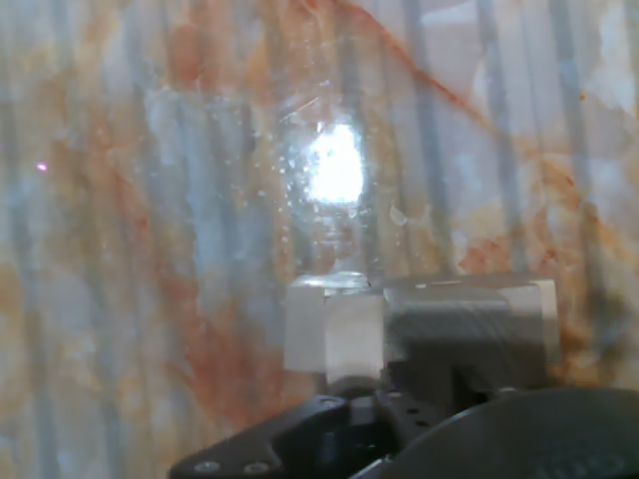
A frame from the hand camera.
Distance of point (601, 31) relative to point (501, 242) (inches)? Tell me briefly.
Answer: Just about 5.7 in.
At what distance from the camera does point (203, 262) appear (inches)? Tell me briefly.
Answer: 15.5 in.
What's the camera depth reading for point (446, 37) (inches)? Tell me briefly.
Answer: Around 15.1 in.
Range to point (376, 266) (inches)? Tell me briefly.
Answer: Close to 15.2 in.
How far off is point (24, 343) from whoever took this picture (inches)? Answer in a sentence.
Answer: The camera is 15.8 in from point (24, 343).
